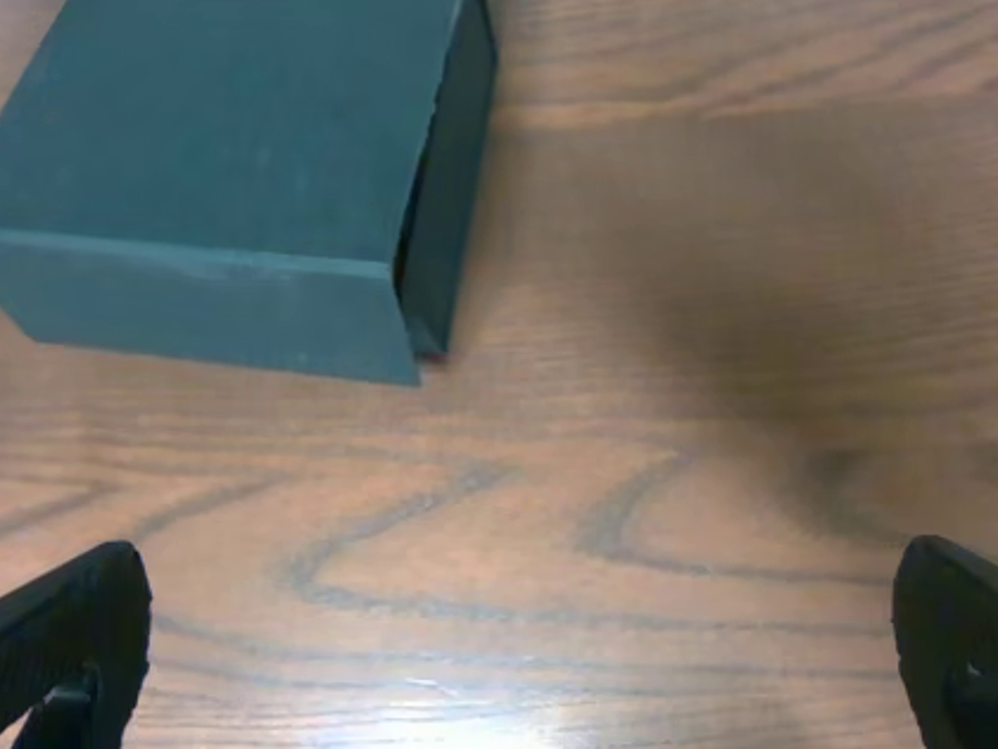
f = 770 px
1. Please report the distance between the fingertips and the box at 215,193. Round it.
Right now, the box at 215,193 is 10 inches from the gripper tips.
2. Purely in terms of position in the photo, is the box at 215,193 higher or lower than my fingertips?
The box at 215,193 is higher in the photo.
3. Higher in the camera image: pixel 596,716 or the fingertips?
The fingertips are higher in the camera image.
